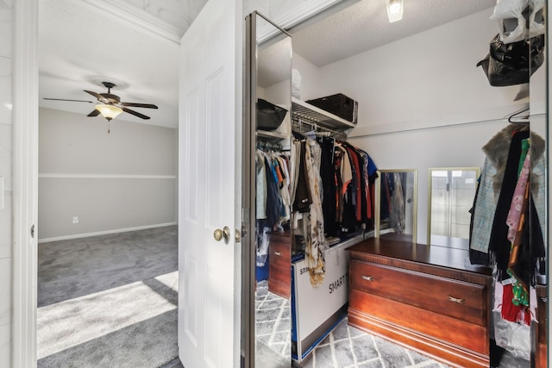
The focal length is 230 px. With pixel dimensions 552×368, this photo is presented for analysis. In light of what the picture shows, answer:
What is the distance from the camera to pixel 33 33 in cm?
94

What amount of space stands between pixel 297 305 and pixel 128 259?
312cm

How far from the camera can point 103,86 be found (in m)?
3.44

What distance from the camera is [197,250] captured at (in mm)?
1310

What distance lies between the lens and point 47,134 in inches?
175

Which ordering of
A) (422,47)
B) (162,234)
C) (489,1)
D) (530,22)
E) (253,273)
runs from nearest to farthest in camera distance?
1. (530,22)
2. (253,273)
3. (489,1)
4. (422,47)
5. (162,234)

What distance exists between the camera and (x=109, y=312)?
2.13 m

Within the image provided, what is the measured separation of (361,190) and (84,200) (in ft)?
18.2

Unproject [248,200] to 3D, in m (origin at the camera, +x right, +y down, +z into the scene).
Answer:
(-0.13, 0.08, 1.09)

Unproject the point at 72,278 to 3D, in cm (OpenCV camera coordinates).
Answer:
(-247, 115, 284)

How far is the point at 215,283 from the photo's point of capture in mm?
1140

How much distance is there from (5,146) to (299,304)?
1.71 m

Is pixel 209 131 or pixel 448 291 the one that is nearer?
pixel 209 131

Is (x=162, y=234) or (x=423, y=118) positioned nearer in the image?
(x=423, y=118)

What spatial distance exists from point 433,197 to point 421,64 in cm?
122

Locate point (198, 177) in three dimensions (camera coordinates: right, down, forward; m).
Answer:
(-0.42, -0.04, 1.29)

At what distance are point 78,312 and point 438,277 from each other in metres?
3.00

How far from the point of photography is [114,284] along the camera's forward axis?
270cm

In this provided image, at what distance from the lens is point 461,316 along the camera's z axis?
1536 millimetres

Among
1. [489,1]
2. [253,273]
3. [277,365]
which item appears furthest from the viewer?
[489,1]

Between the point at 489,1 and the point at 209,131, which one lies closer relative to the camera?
the point at 209,131

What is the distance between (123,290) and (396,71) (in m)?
3.62

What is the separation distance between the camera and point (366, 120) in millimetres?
2451
